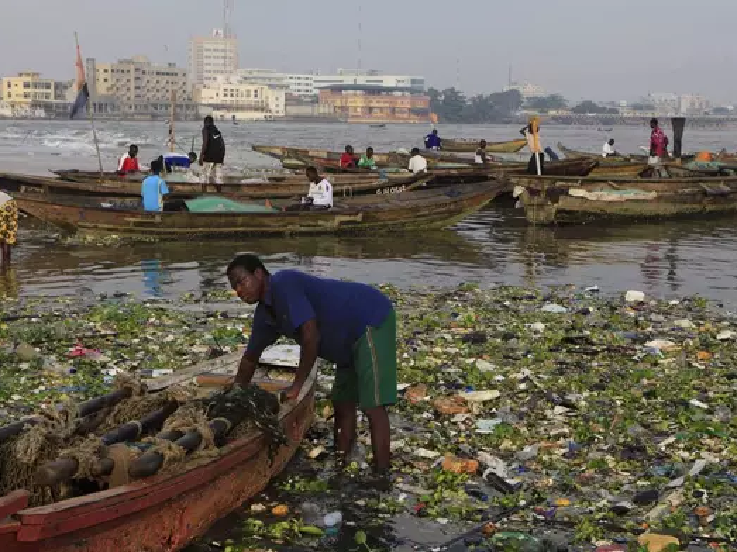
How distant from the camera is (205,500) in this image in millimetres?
4780

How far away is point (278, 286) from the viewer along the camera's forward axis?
517 cm

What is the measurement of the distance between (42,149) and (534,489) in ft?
167

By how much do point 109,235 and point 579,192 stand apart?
9789mm

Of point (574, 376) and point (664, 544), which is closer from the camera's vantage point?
point (664, 544)

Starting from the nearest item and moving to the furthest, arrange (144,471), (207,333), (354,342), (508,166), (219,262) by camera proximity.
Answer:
1. (144,471)
2. (354,342)
3. (207,333)
4. (219,262)
5. (508,166)

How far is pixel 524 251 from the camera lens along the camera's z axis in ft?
55.4

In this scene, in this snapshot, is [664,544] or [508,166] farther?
[508,166]

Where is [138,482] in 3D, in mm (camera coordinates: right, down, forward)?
(-1032, 927, 4244)

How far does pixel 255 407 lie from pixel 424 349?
3467 mm

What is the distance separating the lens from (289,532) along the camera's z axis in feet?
16.7

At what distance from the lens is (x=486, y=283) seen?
13183 millimetres

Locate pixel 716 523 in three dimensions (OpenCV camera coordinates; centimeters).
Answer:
(189, 134, 508)

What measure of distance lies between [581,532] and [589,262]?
35.9 ft

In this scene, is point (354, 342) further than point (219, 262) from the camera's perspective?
No

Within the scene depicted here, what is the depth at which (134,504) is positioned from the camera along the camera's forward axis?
416cm

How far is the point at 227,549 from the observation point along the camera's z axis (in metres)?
4.85

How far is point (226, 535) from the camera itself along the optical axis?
502 centimetres

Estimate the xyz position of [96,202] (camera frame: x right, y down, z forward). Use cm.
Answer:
(-486, -132, 1691)

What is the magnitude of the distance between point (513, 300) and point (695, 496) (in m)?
5.98

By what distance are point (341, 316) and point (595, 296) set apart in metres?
7.09

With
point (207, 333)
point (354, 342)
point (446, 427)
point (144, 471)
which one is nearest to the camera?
point (144, 471)

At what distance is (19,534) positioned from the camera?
3.65 metres
